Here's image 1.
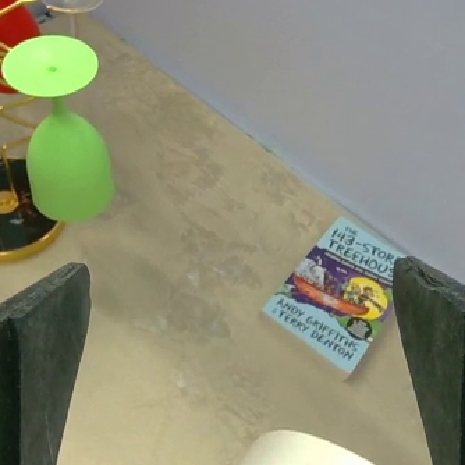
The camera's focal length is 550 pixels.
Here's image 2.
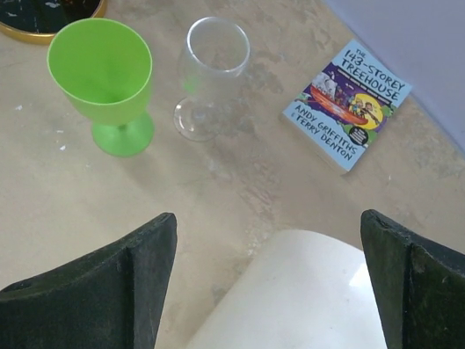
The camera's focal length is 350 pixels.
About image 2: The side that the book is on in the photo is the right.
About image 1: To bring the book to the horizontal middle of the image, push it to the left.
